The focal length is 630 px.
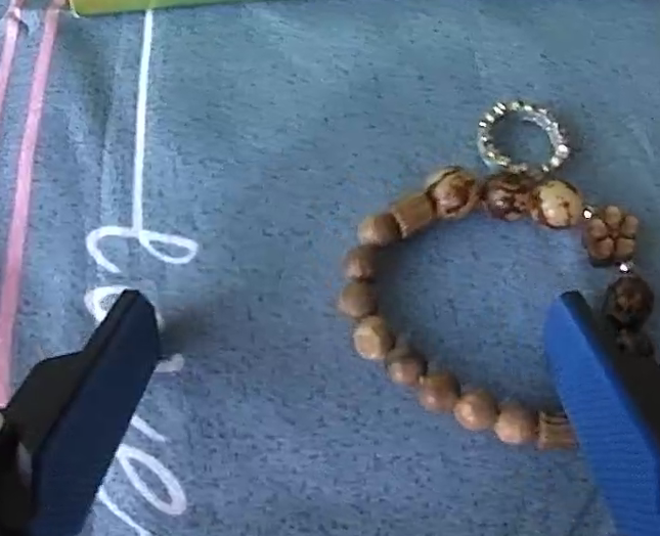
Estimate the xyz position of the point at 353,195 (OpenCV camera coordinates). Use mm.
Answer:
(5, -16, 140)

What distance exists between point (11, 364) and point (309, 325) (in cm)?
6.5

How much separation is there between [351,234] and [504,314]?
37 mm

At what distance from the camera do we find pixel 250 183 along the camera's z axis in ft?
0.47

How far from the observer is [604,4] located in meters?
0.17

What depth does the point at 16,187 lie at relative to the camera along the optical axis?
0.14 m

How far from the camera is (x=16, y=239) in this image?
0.446 ft

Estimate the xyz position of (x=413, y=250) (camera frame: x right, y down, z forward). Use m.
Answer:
(0.018, -0.004, 0.134)

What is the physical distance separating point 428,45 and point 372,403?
0.312ft

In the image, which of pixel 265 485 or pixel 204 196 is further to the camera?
pixel 204 196

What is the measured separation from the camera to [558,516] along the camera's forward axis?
10.9 centimetres

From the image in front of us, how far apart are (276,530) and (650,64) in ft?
0.50

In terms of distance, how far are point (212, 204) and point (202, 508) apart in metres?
0.07

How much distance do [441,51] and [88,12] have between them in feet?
0.34

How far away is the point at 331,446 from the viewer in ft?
0.39

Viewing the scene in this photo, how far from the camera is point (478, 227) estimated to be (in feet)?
0.45

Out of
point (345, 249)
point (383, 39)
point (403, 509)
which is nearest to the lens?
point (403, 509)

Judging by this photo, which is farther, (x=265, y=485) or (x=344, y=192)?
(x=344, y=192)

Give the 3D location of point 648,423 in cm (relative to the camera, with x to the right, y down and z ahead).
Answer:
(4.4, 2.4, 7.9)

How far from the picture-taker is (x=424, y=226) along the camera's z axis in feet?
0.45

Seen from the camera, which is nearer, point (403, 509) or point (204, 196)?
point (403, 509)

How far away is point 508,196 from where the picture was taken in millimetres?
133

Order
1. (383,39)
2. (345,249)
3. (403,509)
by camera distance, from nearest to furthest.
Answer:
(403,509) < (345,249) < (383,39)
